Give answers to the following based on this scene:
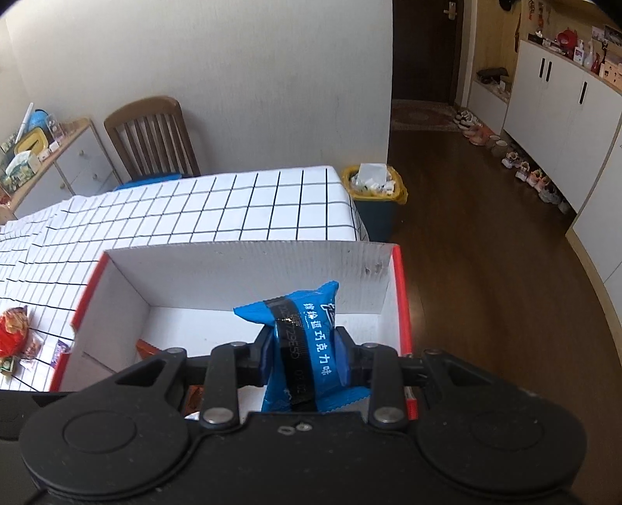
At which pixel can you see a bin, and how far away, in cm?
(373, 197), 106.5 cm

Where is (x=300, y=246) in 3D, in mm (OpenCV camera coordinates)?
(-4, -14, 217)

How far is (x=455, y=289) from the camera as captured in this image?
1.098 metres

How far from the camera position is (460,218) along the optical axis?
4.414ft

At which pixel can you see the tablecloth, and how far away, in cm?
(194,210), 41.5 cm

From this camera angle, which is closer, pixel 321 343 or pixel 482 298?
pixel 321 343

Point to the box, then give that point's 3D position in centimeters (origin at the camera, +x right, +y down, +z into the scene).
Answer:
(241, 264), at (-5.3, 0.0, 23.7)

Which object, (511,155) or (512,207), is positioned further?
(511,155)

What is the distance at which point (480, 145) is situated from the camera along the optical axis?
1795 millimetres

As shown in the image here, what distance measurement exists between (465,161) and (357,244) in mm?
1930

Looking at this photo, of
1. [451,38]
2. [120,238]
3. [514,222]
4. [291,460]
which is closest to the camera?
[291,460]

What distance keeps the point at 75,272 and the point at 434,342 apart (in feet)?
3.544

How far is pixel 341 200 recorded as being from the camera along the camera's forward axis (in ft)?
1.291

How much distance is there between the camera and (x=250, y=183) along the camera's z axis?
0.440 meters

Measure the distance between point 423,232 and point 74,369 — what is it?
4.544ft

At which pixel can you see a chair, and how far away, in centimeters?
(152, 136), 98.4 centimeters

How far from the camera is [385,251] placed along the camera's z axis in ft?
0.685

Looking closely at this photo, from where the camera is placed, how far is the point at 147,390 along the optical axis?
0.198 feet

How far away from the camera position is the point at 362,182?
1.096m

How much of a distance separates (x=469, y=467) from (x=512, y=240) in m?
1.592

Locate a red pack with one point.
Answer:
[14,330]

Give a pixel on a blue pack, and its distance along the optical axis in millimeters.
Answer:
(301,342), 125 millimeters

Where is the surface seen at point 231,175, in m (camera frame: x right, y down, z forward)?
(-0.124, -0.149, 0.458)
